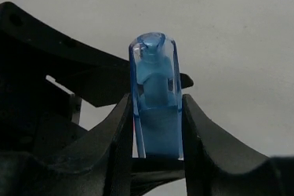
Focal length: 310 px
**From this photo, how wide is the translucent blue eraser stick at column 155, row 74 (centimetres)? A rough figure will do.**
2

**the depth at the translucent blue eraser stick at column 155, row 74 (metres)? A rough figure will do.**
0.13

